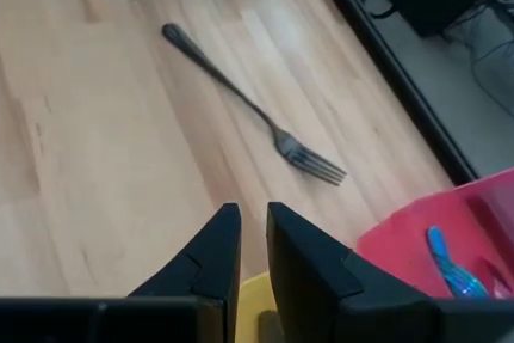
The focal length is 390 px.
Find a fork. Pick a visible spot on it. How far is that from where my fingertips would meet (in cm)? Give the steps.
Where the fingertips would meet: pixel (257, 216), depth ≈ 10.9 cm
Fork: pixel (301, 155), depth ≈ 34.0 cm
Forward = object depth − fingertip depth = 34.0 − 10.9 = 23.1 cm
Right of the fingertips ≈ 6.1 cm
Down from the fingertips ≈ -1.3 cm
Total distance = √(forward² + right² + down²) = √(23.1² + 6.1² + (-1.3)²) = 23.9 cm
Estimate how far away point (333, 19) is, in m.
0.471
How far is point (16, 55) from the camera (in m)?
0.282
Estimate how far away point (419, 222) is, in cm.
35.7
